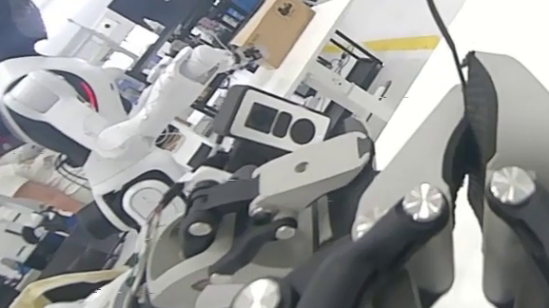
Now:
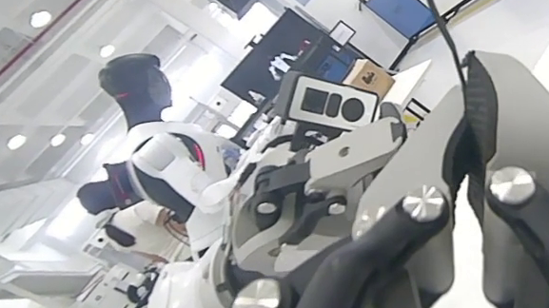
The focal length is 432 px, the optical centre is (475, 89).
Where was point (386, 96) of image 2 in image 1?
[306, 28]
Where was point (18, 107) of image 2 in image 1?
out of view
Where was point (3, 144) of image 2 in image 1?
out of view
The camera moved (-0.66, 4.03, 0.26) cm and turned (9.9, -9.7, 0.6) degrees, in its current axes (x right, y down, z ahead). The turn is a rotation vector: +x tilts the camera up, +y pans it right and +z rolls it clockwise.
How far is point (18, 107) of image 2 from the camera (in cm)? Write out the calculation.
Match in image 1: out of view, so can't triangulate
Estimated depth ~ 520.4 cm
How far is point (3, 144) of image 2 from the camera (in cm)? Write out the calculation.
Match in image 1: out of view, so can't triangulate
Estimated depth ~ 521.9 cm
